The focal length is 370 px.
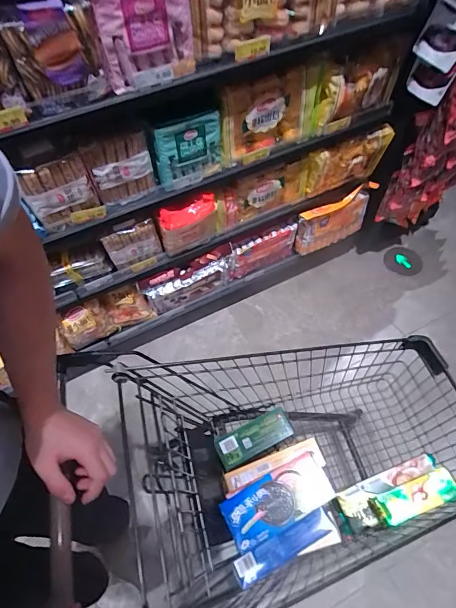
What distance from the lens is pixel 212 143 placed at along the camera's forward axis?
1004 millimetres

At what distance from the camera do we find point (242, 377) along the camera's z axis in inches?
32.00

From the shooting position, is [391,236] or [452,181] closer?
[452,181]

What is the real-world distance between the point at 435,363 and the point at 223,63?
0.816 meters

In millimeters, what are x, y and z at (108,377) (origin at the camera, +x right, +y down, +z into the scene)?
(-474, 290, 1476)

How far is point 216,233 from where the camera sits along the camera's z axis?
50.53 inches

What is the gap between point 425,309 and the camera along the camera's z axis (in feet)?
5.120

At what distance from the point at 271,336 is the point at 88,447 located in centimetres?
105.3

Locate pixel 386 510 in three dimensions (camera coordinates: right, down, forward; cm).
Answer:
(32.2, 42.0, 75.5)

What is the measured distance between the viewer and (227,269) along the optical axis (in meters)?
1.376

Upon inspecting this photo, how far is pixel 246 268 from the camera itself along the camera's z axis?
150.4cm

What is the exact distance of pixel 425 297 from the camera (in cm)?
159.3

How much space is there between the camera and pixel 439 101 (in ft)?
3.477

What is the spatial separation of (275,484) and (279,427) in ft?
0.468

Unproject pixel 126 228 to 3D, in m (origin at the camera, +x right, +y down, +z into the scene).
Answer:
(-0.298, -0.223, 1.095)

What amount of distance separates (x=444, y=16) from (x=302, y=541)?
1220 millimetres

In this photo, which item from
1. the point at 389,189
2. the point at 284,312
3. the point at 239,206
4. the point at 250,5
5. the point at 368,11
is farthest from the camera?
the point at 284,312

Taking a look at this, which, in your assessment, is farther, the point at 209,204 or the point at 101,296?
the point at 101,296

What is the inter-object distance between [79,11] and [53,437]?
0.729 m

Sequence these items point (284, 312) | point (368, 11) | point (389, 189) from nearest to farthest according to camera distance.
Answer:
point (368, 11), point (389, 189), point (284, 312)

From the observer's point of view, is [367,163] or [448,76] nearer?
[448,76]

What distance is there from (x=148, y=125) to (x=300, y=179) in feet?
1.955

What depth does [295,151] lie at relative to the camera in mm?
1157
